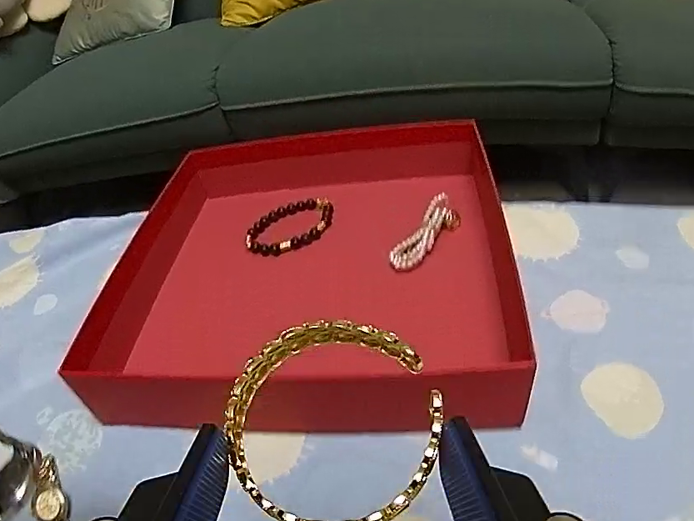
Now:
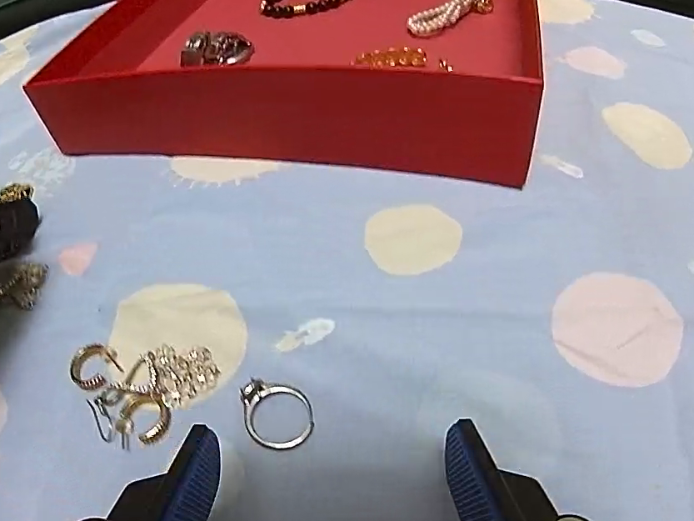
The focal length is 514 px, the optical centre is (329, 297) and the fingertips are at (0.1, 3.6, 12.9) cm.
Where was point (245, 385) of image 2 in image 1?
out of view
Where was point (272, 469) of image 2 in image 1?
out of view
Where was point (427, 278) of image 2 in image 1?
out of view
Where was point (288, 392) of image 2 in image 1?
out of view
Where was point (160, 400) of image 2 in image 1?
out of view
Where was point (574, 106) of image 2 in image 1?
[556, 377]
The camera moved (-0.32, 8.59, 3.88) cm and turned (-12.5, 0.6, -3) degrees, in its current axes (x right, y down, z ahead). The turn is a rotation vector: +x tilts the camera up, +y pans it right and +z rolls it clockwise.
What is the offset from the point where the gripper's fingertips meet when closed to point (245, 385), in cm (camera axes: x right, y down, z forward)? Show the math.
In image 1: out of view, so can't triangulate
Depth by eye ≈ 15.8 cm
Right of the camera = (x - centre x) × depth / focal length = (245 - 329) × 15.8 / 514 = -2.6 cm
Down from the camera = (y - centre y) × depth / focal length = (385 - 297) × 15.8 / 514 = 2.7 cm
Offset = (right, down, depth) - fingertips = (-2.6, 2.7, 15.8) - (0.1, 3.6, 12.9) = (-2.7, -0.9, 2.9) cm
Between the fingers? no
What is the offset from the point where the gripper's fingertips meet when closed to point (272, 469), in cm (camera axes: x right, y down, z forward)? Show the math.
In image 1: out of view, so can't triangulate
Depth by eye ≈ 14.1 cm
Right of the camera ≈ -1.7 cm
Down from the camera ≈ 4.9 cm
Offset = (right, down, depth) - fingertips = (-1.7, 4.9, 14.1) - (0.1, 3.6, 12.9) = (-1.8, 1.3, 1.2) cm
Between the fingers? maybe
